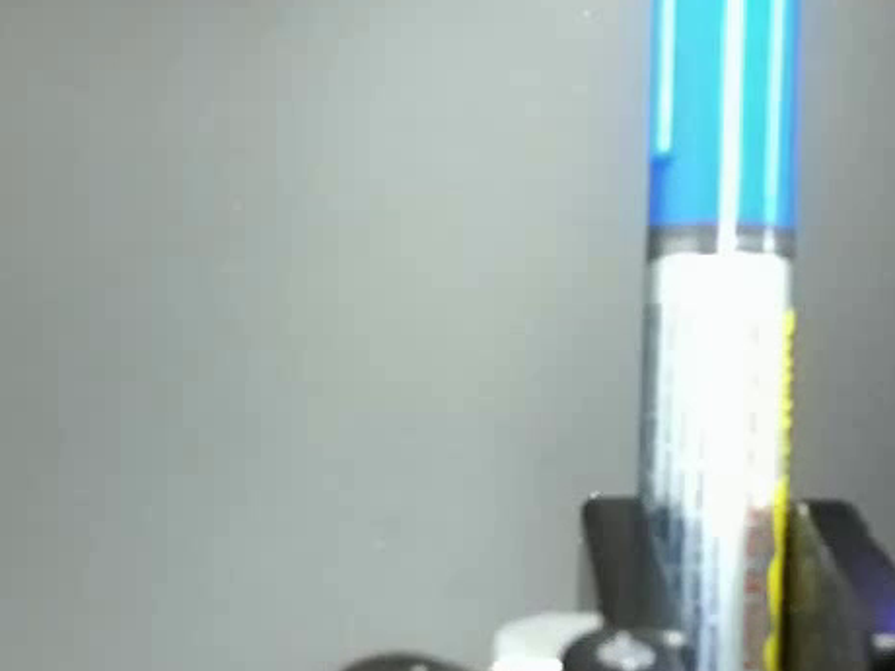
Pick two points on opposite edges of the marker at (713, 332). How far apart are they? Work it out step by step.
Actual span ≈ 1.7 cm
Edges: (644, 330), (792, 335)
Span in the image = sqrt((792 - 644)^2 + (335 - 330)^2) = 148 px
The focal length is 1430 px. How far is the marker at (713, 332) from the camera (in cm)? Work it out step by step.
Depth = focal length * actual span / span in the image = 1430 * 1.7 / 148 = 16.4 cm
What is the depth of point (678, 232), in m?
0.17
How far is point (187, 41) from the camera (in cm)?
40.9
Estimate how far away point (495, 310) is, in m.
0.38
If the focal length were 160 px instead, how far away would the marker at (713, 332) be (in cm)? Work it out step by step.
Depth = focal length * actual span / span in the image = 160 * 1.7 / 148 = 1.8 cm
